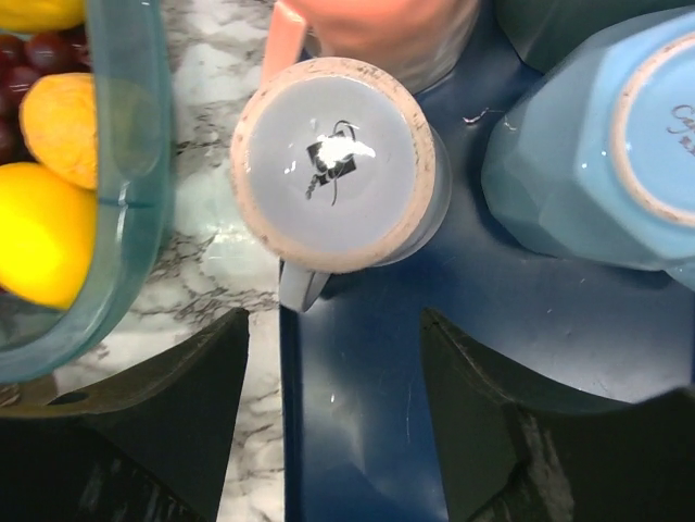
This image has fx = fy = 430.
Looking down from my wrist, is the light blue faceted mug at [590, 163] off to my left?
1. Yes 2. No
2. No
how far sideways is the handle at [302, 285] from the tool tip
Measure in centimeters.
left: 1.4 centimeters
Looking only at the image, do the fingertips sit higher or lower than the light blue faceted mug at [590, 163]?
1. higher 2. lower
2. lower
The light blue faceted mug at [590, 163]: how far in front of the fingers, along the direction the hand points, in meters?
0.008 meters
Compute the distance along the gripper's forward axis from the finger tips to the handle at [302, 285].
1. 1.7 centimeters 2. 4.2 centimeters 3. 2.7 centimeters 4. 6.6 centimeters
3. 2.7 centimeters
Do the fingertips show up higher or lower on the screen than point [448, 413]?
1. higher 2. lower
1. higher
